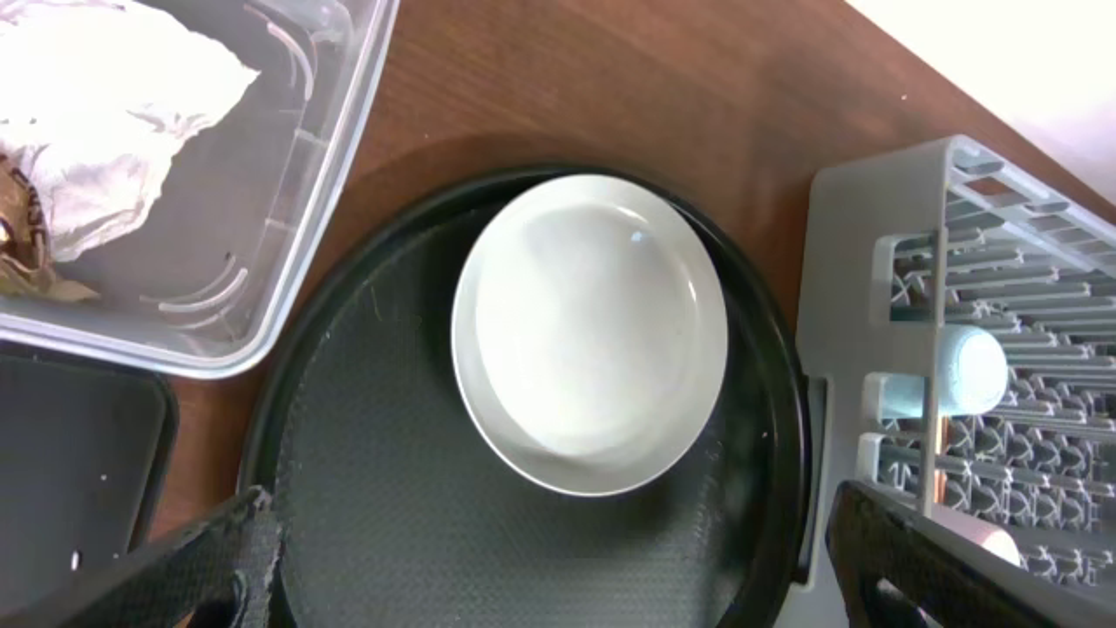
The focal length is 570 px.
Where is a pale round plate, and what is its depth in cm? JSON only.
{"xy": [590, 330], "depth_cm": 35.2}
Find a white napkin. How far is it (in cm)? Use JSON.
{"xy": [117, 81], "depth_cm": 22.3}
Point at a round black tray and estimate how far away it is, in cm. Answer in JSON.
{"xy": [436, 543], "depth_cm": 30.2}
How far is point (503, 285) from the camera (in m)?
0.33
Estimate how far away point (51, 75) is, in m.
0.21
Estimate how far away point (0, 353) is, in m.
0.22
